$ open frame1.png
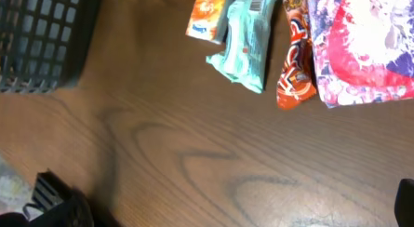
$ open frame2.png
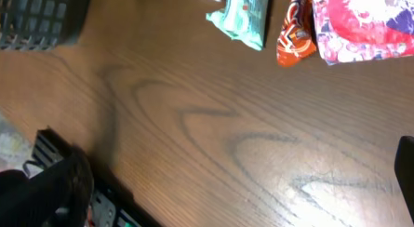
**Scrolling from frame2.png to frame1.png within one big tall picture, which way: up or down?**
up

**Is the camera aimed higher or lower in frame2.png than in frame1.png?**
lower

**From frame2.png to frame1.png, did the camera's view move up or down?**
up

